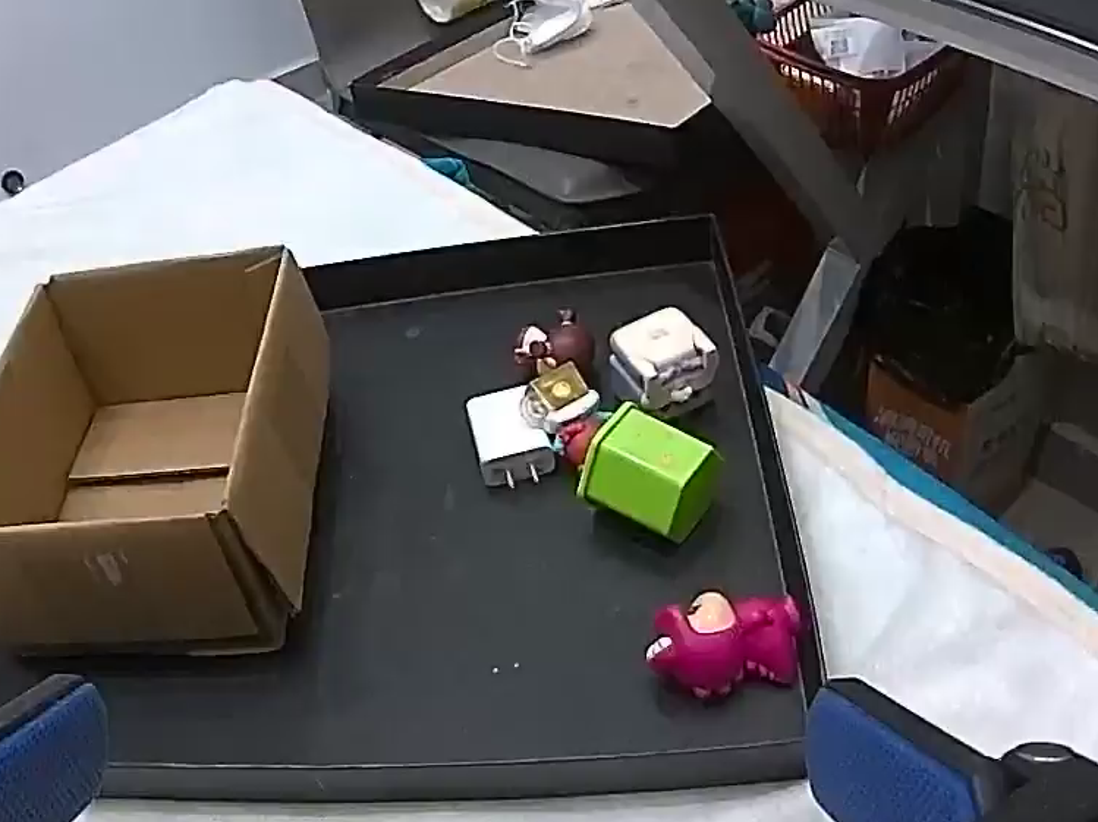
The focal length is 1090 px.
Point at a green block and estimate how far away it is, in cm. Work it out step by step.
Position in the image: (644, 469)
Opposite edges: (592, 442), (710, 504)
Size in the image = √((710 - 592)² + (504 - 442)²) = 133 px
Physical size ≈ 5.9 cm
Depth = focal length × physical size / size in the image = 1090 × 5.9 / 133 = 48.4 cm
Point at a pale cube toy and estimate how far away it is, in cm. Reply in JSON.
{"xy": [513, 450], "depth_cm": 52.2}
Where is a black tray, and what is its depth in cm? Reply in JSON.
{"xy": [474, 629], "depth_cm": 47.3}
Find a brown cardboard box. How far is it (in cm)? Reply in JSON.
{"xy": [131, 469], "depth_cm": 57.5}
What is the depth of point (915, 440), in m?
0.898
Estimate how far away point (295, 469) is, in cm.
50.3
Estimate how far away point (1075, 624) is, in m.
0.396
